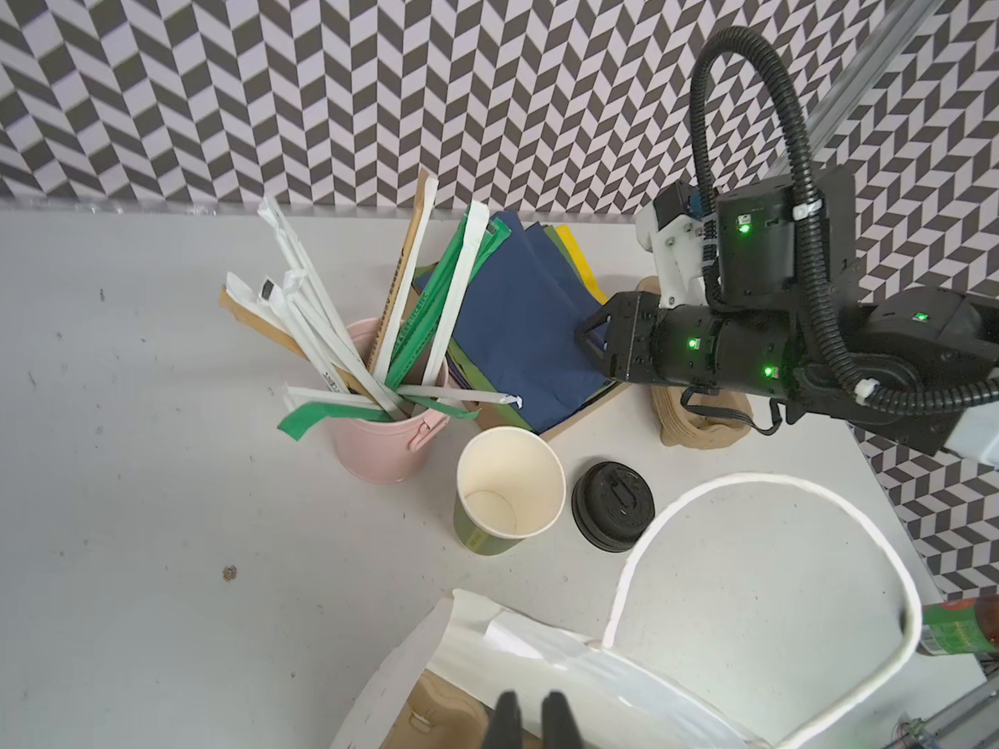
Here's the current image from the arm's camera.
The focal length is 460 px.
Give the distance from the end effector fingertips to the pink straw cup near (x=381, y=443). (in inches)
12.5 in in a straight line.
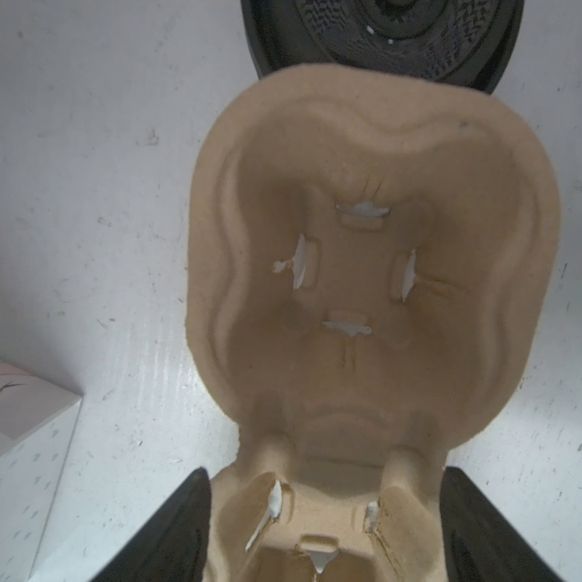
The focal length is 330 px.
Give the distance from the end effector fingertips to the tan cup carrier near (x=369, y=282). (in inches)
2.7 in in a straight line.
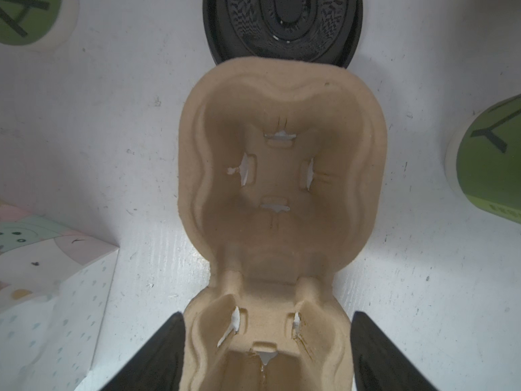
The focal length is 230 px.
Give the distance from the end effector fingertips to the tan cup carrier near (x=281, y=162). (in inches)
3.6 in in a straight line.
